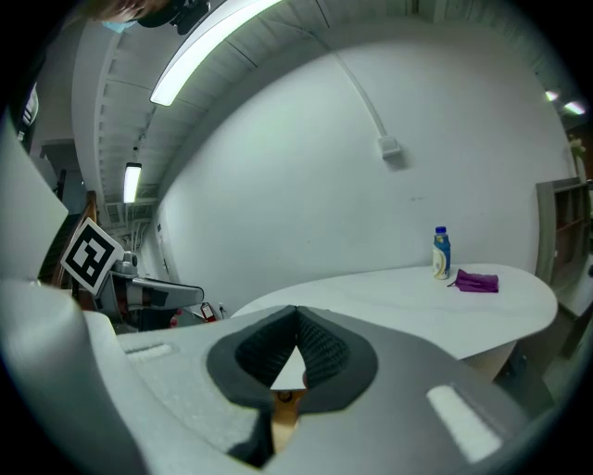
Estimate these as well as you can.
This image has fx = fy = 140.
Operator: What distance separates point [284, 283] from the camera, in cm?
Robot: 92.8 cm
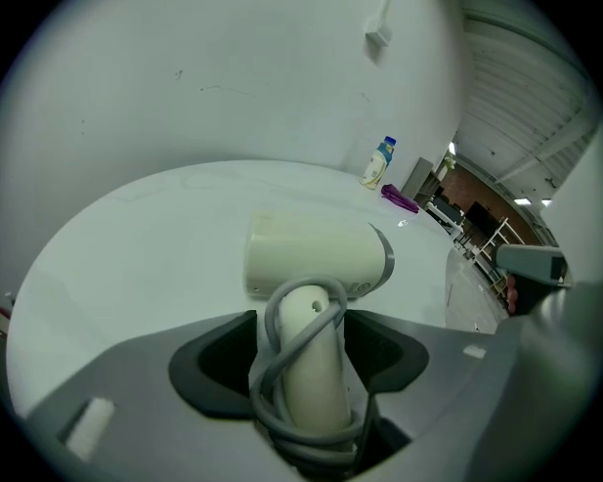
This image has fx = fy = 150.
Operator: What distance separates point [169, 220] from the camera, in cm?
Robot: 15.2 cm
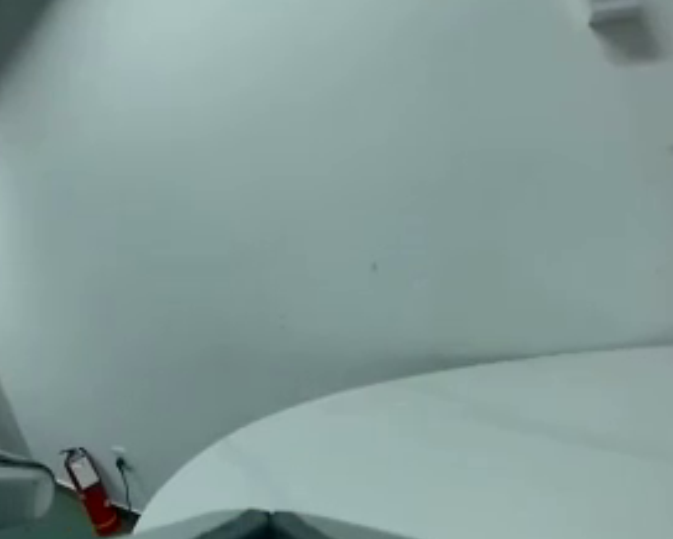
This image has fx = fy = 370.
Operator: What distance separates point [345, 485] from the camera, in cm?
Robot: 42.2 cm
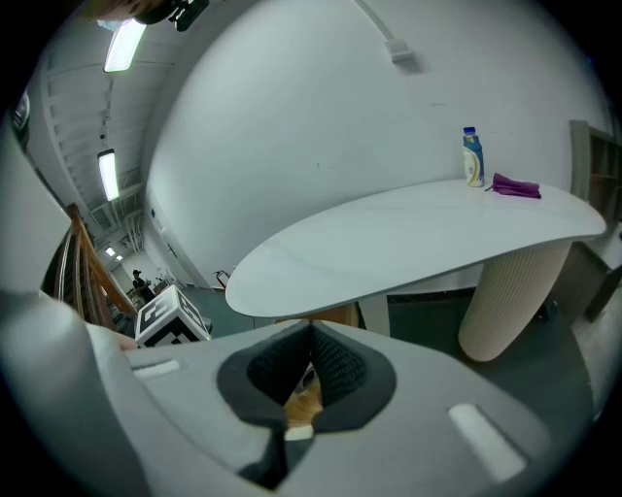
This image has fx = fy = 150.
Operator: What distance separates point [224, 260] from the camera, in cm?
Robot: 150.6 cm
